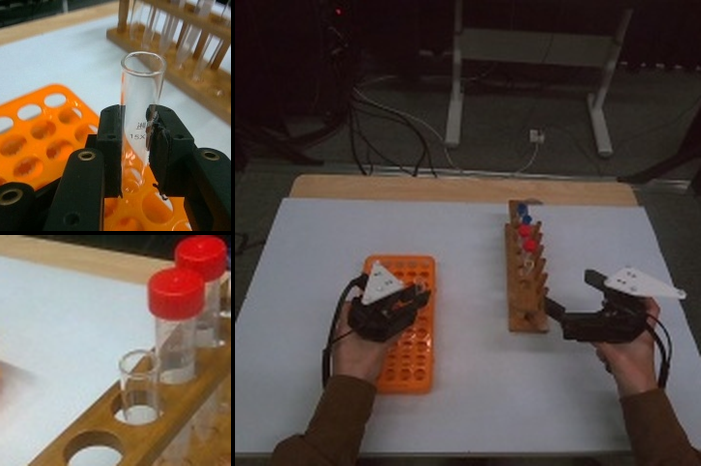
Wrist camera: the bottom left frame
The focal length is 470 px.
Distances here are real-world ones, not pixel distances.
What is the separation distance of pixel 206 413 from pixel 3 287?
30.9 centimetres

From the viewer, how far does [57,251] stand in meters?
0.62

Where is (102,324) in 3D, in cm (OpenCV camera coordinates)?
(-1.2, -2.2, 41.6)

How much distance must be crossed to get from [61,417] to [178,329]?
0.16 m

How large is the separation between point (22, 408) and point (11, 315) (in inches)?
5.51

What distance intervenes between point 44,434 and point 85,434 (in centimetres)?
13.1

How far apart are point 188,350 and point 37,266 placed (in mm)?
373

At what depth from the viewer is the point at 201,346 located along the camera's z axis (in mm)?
223

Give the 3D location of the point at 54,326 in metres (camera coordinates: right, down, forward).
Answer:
(-0.055, -0.021, 0.422)

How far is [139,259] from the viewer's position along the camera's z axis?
0.57 metres

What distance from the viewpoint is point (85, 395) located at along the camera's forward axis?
0.34m

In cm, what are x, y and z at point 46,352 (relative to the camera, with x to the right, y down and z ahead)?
(-5.8, 0.2, 38.8)

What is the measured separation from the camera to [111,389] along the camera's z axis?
0.20m

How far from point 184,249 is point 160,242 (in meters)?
1.52

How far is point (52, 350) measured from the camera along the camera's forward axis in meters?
0.39

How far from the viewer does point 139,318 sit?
0.42m

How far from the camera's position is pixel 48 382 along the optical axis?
0.35 metres

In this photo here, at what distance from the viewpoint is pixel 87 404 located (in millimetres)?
327
